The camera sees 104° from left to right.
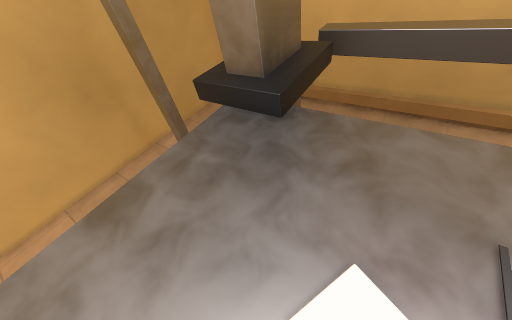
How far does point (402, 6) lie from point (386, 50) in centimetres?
106.6

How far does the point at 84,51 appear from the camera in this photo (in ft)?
3.565

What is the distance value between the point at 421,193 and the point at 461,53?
0.318 metres

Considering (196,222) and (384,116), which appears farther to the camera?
(384,116)

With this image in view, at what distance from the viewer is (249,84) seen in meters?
0.315

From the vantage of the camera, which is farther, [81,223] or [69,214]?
[69,214]

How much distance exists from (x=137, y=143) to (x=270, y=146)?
4.920 feet

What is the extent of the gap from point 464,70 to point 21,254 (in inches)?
100.89

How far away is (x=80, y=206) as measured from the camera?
1.230 metres

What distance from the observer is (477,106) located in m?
1.182

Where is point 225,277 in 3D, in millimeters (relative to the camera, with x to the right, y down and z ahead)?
(-25, 94, 163)

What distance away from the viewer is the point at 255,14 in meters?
0.266

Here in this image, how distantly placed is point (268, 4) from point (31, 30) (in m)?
1.271

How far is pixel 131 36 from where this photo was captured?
2.594 feet

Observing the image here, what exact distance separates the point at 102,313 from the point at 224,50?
35.2 cm

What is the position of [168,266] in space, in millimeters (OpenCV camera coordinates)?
(-76, 92, 176)

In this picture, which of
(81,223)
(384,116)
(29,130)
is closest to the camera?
(81,223)

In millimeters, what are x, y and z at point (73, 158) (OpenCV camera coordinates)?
(-1069, -9, 1187)

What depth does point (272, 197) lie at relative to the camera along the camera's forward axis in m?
0.210

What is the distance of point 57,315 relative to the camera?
0.162 m

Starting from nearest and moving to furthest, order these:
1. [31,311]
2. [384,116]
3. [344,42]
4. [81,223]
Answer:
1. [31,311]
2. [81,223]
3. [344,42]
4. [384,116]

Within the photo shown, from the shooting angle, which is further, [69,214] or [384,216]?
[69,214]

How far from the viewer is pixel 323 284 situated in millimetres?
149
